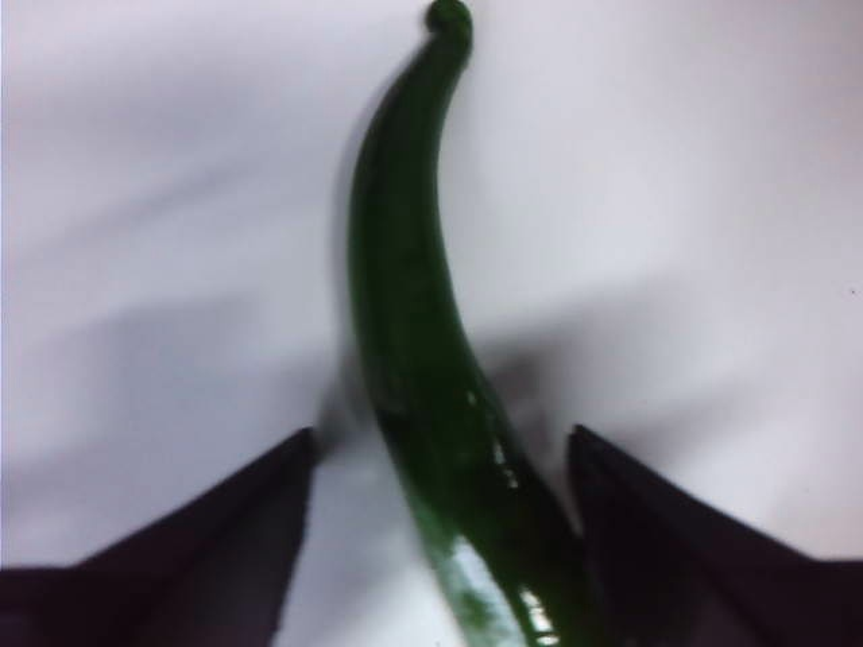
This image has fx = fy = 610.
how far should the hand go to the side and up or down to be in front of the cucumber at (438,406)
(in mm) No need to be exact. Left 0 mm, up 15 mm
